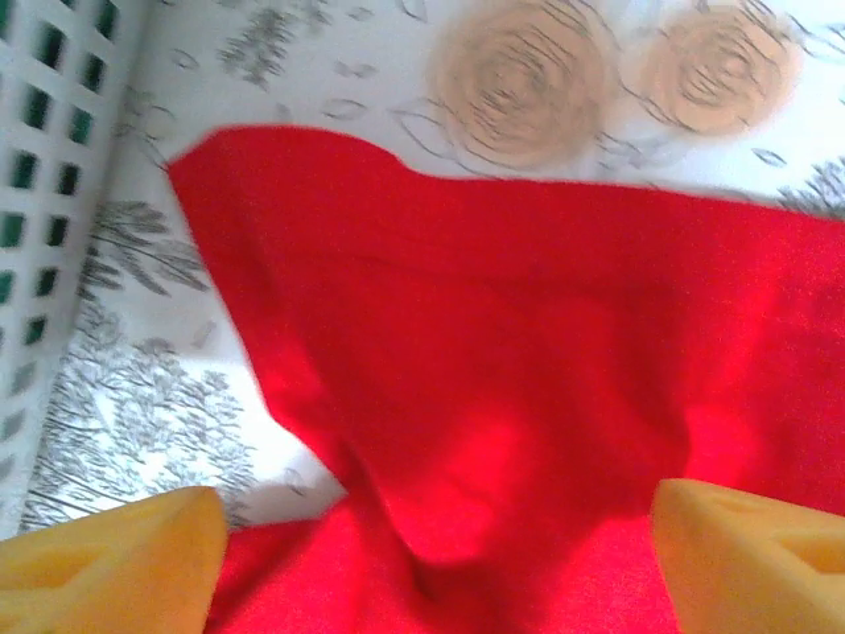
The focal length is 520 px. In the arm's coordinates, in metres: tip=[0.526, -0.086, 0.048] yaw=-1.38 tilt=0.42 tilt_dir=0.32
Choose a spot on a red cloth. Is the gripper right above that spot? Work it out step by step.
Red cloth: pixel (499, 355)
Where the gripper would land: (441, 470)
Offset right in the picture ≈ 0.013 m
Offset up in the picture ≈ 0.025 m
Picture right, in the arm's axes = (cos(yaw), sin(yaw)) = (cos(-1.38), sin(-1.38)) = (0.190, -0.982)
Picture up, in the arm's axes = (-sin(yaw), cos(yaw)) = (0.982, 0.190)
Move = offset right × picture right + offset up × picture up = 0.013 × (0.190, -0.982) + 0.025 × (0.982, 0.190) = (0.027, -0.008) m
Goal = tip + move = (0.526, -0.086) + (0.027, -0.008) = (0.553, -0.094) m
Distance to move = √(0.027² + (-0.008)²) = 0.028 m
Lined up (within 0.02 m)? 0.028 ≥ 0.02, so no
